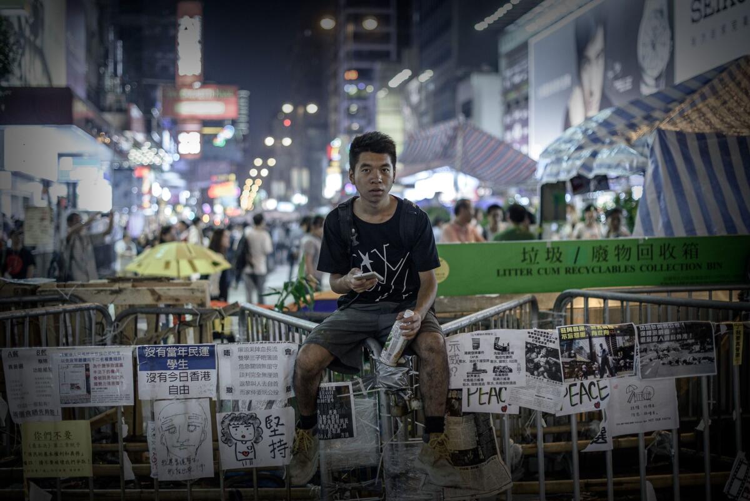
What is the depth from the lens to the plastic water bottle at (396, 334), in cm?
330.5
